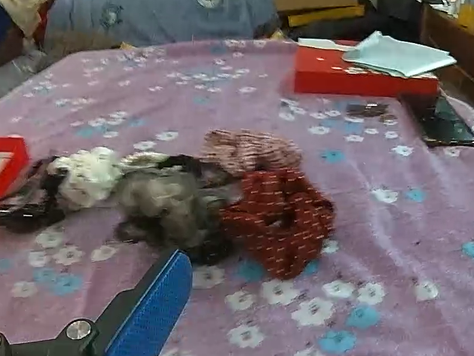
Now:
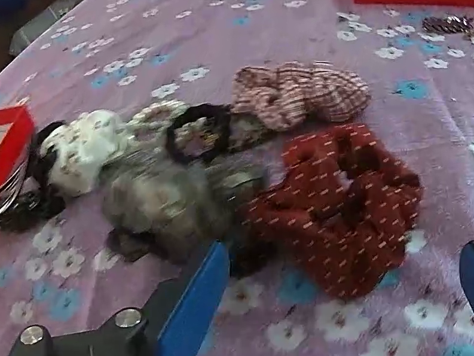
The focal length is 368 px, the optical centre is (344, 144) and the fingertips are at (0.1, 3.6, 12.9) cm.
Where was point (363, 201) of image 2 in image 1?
[294, 210]
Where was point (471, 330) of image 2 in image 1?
[370, 299]
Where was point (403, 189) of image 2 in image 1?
[321, 209]
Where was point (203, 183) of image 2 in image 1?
[196, 188]
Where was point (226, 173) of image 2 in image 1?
[201, 195]
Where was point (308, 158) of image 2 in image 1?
[259, 180]
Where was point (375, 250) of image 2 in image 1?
[300, 241]
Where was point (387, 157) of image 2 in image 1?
[310, 186]
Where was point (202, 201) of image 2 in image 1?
[195, 197]
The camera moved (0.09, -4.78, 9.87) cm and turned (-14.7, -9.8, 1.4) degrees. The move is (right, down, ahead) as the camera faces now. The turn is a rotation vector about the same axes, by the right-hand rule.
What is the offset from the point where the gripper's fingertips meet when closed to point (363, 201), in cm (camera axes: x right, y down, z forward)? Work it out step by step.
Match in image 1: (294, 210)
Lens distortion: small
Corrected for the turn = (294, 210) rotated by (14.7, 9.8, -1.4) degrees = (358, 115)
Shift in y = 115 - 201 = -86 px
Pixels from centre = 115 - 144 = -29 px
Depth = (focal length · move down - pixels from centre · move ahead) / shift = (368 · (-4.78) - (-29) · 9.87) / (-86) = (-1759.04 - (-286.23)) / (-86) = -1472.81 / (-86) = 17.1 cm
Right of the camera = (x - centre x) · depth / focal length = (363 - 344) · 17.1 / 368 = 0.9 cm
Down from the camera = (y - centre y) · depth / focal length = (201 - 144) · 17.1 / 368 = 2.6 cm
From the fingertips = (right, down, depth) - fingertips = (0.9, 2.6, 17.1) - (0.1, 3.6, 12.9) = (0.8, -1.0, 4.2) cm
Between the fingers? no
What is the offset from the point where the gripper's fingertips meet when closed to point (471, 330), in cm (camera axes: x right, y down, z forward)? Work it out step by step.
Match in image 1: (370, 299)
Lens distortion: too large to triangulate
Estimated depth ≈ 15.9 cm
Right of the camera ≈ 6.3 cm
Down from the camera ≈ 9.3 cm
From the fingertips = (right, down, depth) - fingertips = (6.3, 9.3, 15.9) - (0.1, 3.6, 12.9) = (6.2, 5.7, 3.0) cm
Between the fingers? no
